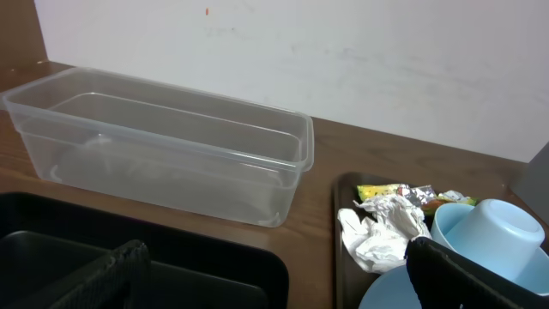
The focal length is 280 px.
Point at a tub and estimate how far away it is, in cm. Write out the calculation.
Location: (171, 146)
Edges: (8, 112), (302, 174)
Size in the image = √((302 - 8)² + (174 - 112)²) = 300 px
Physical size ≈ 29.3 cm
Depth = focal length · physical size / size in the image = 280 · 29.3 / 300 = 27.3 cm
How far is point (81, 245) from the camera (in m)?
0.256
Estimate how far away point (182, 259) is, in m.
0.254
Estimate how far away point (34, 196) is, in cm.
24.4
